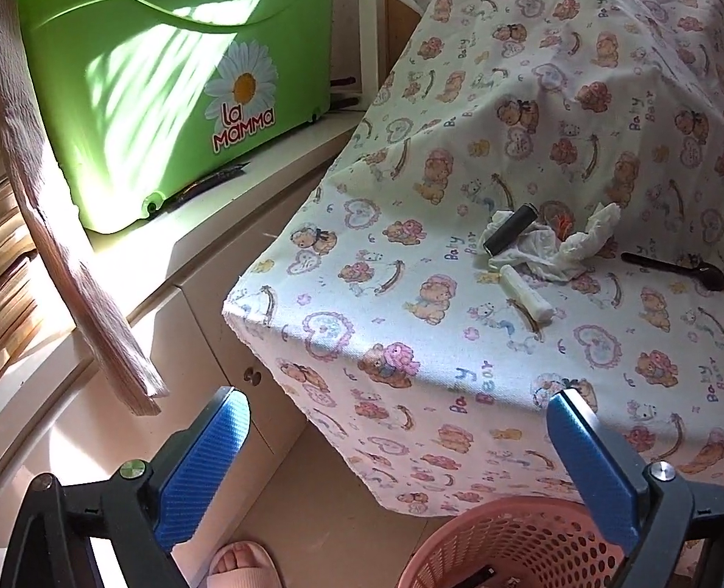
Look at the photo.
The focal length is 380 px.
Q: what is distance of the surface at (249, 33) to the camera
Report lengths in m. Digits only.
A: 0.313
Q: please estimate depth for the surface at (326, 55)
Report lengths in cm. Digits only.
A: 45.8
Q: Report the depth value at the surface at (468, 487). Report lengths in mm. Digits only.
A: 311
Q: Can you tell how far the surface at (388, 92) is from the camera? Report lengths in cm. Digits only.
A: 39.4
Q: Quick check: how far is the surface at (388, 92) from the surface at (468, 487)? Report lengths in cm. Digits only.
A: 43.4
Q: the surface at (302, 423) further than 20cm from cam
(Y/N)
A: Y
